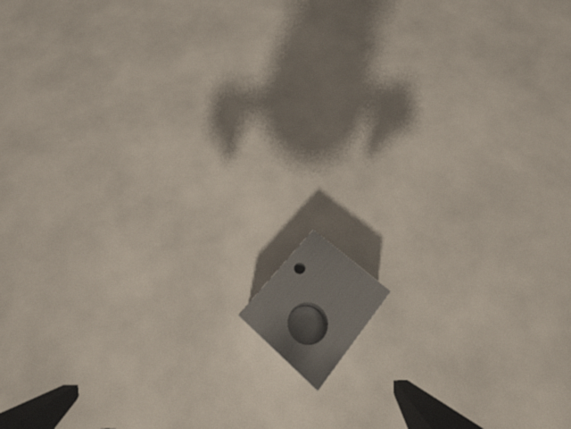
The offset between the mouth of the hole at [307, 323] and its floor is 27 mm.
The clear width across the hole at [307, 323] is 24 mm.
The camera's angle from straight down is 21 degrees.
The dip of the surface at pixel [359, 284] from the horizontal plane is 0 degrees.
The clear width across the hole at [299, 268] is 7 mm.
